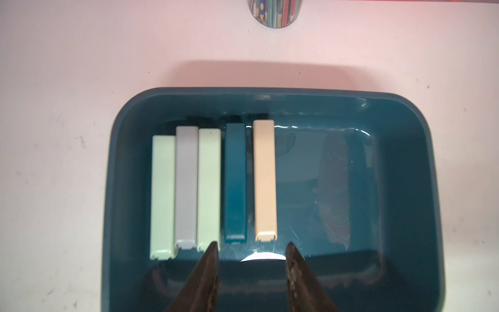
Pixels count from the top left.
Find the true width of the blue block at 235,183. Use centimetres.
2.8 cm.
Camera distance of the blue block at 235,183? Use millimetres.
221 mm.
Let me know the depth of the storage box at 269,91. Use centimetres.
19.4 cm.
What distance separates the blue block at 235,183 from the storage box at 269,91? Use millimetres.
111 mm.
